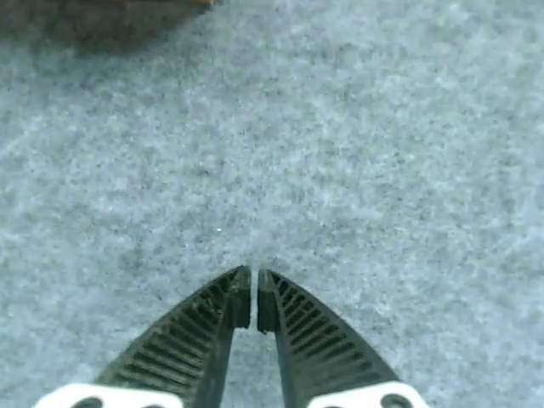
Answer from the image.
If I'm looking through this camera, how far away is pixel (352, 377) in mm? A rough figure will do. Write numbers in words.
Eighty-two millimetres.
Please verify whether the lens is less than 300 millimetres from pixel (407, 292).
Yes.
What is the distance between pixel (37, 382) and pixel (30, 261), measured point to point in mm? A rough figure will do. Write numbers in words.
Forty-four millimetres.
